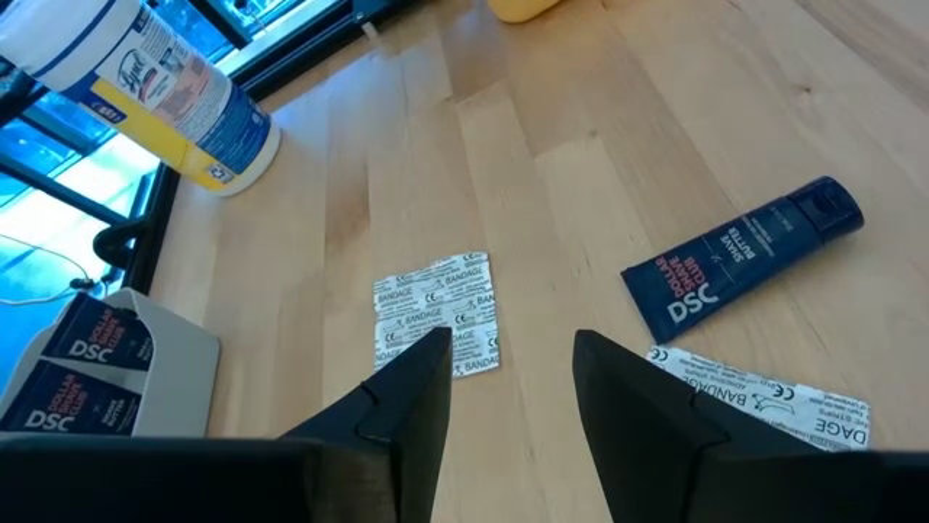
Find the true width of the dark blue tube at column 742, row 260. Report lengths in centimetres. 3.2cm
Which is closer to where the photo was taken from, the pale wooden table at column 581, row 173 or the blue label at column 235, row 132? the pale wooden table
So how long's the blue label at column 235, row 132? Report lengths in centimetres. 7.1cm
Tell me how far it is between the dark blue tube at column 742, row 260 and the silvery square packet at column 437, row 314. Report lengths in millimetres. 178mm
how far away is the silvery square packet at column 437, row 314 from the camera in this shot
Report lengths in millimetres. 310mm
